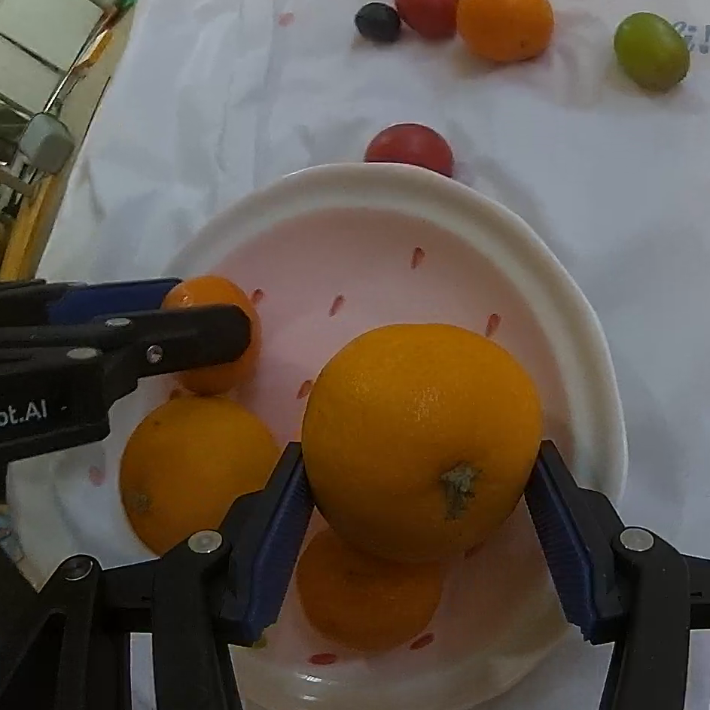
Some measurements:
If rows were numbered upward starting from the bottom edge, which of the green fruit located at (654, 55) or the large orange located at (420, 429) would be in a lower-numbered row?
the large orange

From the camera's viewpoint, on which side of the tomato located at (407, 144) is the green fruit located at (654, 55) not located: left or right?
left

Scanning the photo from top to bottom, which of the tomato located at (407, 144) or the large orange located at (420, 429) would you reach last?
the large orange

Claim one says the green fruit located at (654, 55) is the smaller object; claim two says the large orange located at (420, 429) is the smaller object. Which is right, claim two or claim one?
claim one

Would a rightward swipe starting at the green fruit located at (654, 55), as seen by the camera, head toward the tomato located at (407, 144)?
no

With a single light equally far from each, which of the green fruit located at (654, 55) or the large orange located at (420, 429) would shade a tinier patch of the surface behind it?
the green fruit

